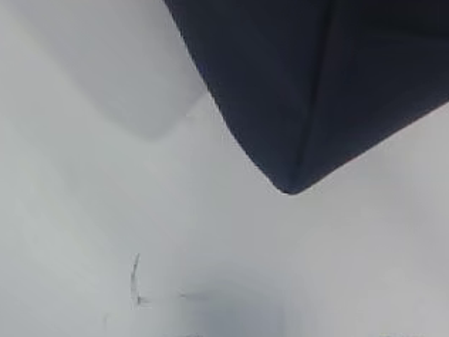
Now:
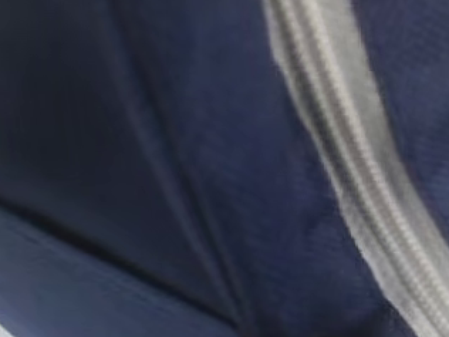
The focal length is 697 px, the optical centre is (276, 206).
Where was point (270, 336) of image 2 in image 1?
moved
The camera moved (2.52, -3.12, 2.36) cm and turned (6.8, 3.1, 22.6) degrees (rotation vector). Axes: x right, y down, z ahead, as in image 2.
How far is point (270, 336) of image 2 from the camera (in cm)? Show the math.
In image 1: it moved, so can't triangulate
Depth ~ 11.0 cm
